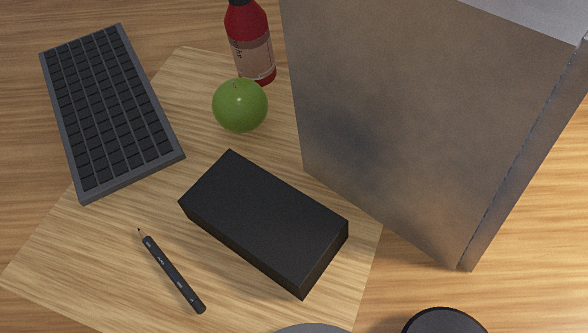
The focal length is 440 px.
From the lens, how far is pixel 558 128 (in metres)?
0.25

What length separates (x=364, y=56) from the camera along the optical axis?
30.5 cm

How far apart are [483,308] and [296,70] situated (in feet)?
0.94

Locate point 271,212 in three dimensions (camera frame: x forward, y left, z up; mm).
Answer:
(453, 23, -47)

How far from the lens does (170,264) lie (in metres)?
0.47

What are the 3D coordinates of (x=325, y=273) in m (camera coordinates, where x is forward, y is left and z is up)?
(0.456, -0.032, -0.109)

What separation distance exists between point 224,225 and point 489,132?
0.27m

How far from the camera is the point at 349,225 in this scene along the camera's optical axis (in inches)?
18.97

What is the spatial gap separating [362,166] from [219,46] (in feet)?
1.16

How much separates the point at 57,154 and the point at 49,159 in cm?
1.1

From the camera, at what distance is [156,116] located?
22.62 inches

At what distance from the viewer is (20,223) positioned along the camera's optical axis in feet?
1.73

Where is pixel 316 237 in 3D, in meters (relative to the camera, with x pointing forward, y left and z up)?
(0.433, -0.022, -0.069)

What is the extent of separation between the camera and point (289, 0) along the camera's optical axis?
318 mm

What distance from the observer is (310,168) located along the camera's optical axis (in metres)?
0.51

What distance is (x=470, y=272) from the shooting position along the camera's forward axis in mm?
437

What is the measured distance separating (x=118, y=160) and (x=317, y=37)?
327 millimetres
